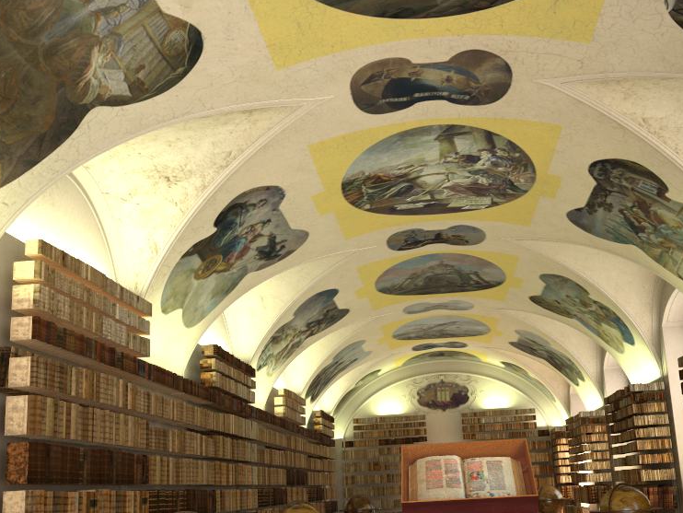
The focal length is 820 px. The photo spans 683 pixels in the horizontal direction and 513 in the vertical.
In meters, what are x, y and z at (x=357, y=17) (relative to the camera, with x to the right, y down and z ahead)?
(0.21, -3.04, 10.63)

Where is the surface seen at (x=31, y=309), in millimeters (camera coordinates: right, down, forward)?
(-3763, 658, 10123)

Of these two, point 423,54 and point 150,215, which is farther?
point 150,215

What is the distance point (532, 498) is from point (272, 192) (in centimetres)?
889

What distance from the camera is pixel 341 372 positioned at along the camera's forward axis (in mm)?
32729

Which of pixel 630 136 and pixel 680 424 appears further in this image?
pixel 680 424

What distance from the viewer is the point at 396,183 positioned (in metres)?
16.3

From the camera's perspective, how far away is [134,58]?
983 cm

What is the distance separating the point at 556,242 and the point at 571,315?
5.50m

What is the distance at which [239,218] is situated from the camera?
596 inches

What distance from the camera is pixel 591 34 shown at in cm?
1071

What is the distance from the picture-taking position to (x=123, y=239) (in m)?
14.0

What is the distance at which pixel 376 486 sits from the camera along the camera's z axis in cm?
3665

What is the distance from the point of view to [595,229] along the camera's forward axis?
56.3 feet

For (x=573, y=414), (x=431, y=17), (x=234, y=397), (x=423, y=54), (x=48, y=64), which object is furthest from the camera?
(x=573, y=414)

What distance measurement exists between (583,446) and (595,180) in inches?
597

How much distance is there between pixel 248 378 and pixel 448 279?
688 centimetres

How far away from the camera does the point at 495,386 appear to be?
3804 cm

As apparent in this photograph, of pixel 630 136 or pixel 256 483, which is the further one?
pixel 256 483

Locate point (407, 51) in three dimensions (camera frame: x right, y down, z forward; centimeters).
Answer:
(92, -285, 1155)

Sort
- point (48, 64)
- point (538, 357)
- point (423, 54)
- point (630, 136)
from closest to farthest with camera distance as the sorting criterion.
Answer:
point (48, 64), point (423, 54), point (630, 136), point (538, 357)

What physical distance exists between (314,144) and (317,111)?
3.55 feet

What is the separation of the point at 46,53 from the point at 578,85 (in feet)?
24.0
